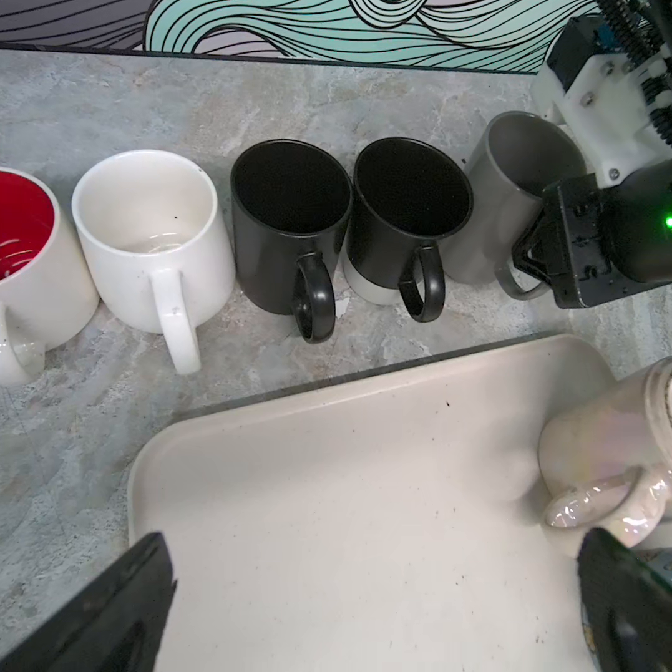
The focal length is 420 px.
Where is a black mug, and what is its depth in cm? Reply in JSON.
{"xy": [292, 189], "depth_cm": 32.1}
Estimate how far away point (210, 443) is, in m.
0.278
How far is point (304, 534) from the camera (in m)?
0.267
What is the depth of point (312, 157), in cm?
30.1
